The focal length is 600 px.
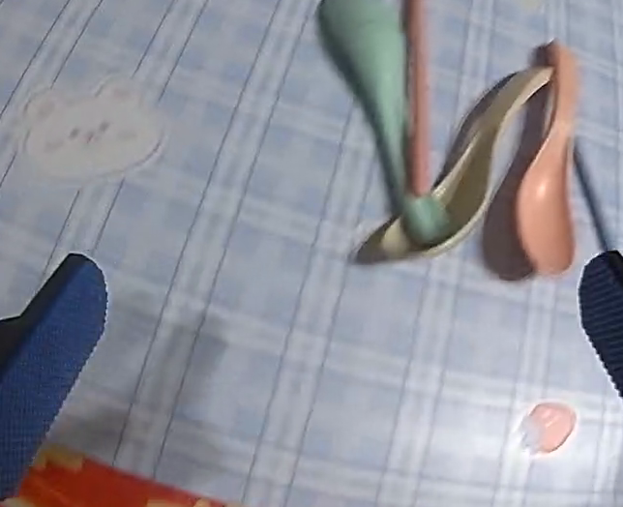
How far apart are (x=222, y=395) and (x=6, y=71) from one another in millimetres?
178

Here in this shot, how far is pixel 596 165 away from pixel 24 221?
0.288 meters

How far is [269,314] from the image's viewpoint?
0.247 m

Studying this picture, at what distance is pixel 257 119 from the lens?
0.886 feet

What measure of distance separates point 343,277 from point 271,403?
0.063 metres

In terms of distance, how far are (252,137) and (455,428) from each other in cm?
15.8

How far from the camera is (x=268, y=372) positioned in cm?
24.1

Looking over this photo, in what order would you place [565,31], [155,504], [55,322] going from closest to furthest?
[55,322] → [155,504] → [565,31]

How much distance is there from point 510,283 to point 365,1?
15.8cm

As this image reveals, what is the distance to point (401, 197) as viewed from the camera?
0.267 metres

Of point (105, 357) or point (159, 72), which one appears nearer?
point (105, 357)

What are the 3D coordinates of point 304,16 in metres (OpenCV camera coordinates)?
(-0.004, -0.121, 0.290)

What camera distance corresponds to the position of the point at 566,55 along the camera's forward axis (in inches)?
11.79

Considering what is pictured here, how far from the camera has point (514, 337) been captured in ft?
0.865

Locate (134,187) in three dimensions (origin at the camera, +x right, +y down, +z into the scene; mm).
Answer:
(-76, -26, 250)

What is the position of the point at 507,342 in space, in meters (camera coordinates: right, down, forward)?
(0.088, 0.044, 0.263)

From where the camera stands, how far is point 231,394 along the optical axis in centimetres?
23.6

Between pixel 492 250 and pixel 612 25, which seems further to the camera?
pixel 612 25

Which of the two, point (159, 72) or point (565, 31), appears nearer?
point (159, 72)

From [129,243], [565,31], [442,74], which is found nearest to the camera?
[129,243]

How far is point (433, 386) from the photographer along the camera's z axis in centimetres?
25.2

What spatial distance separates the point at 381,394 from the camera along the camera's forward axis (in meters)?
0.246

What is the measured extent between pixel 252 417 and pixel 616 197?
219 mm
